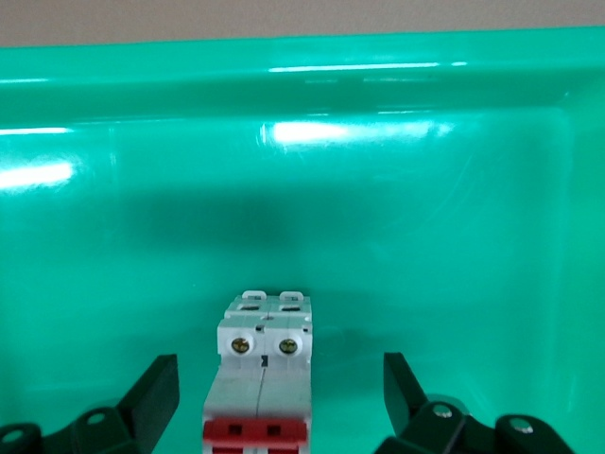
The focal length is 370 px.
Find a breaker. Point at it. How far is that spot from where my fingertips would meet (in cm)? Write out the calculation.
Where the fingertips would meet: pixel (280, 361), depth ~ 16.4 cm
Breaker: pixel (262, 379), depth ~ 12.9 cm
Ahead = object depth - fingertip depth = 12.9 - 16.4 = -3.5 cm
Right of the fingertips ~ -0.4 cm
Down from the fingertips ~ -0.6 cm
Distance = sqrt(ahead**2 + right**2 + down**2) = sqrt((-3.5)**2 + (-0.4)**2 + (-0.6)**2) = 3.6 cm
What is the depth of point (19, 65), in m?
0.134
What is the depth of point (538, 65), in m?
0.136
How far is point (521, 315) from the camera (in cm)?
17.6
